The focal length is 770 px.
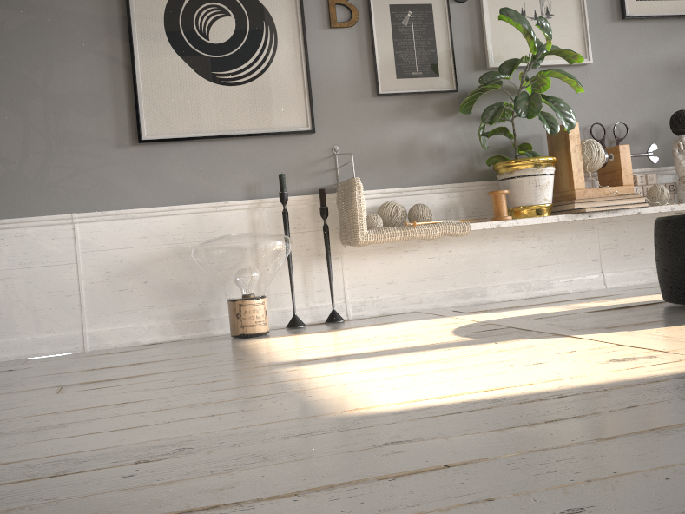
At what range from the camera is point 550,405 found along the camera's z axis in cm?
148

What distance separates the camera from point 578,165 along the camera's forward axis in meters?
3.67

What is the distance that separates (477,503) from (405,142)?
288cm

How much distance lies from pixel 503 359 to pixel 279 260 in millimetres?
1337

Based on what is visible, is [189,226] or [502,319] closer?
[502,319]

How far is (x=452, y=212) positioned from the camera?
3.78 m

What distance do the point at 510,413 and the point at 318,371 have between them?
807 millimetres

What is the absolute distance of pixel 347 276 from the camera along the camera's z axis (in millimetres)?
3642

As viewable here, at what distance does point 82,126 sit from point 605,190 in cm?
245

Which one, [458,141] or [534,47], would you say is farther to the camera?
[458,141]

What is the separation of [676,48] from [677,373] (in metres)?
3.03

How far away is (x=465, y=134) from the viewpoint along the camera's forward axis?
3805mm

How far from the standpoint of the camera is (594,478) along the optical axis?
103cm

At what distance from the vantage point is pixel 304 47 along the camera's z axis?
3.58 metres

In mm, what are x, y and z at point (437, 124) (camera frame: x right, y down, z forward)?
(466, -653, 3768)

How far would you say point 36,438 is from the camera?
5.30 feet

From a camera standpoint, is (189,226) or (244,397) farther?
(189,226)

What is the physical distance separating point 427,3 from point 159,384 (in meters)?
2.42

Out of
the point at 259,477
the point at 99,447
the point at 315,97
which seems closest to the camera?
the point at 259,477

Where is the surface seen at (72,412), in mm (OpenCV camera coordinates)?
(-656, 378, 1873)

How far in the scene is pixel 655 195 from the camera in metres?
3.79

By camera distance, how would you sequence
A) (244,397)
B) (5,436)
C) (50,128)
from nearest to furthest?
1. (5,436)
2. (244,397)
3. (50,128)

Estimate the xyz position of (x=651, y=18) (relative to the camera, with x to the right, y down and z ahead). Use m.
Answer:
(1.65, -1.27, 4.07)
